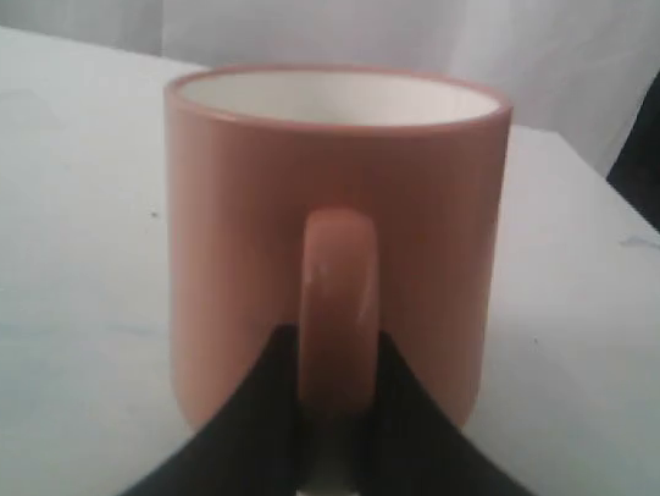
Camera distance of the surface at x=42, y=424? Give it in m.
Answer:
0.159 meters
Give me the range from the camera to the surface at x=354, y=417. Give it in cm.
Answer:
9.8 centimeters
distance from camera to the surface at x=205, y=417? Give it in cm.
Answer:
14.7 centimeters
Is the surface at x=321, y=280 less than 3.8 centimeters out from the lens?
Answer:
no
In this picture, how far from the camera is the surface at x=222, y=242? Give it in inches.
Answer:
4.6 inches
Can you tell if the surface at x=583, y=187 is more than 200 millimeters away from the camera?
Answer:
yes
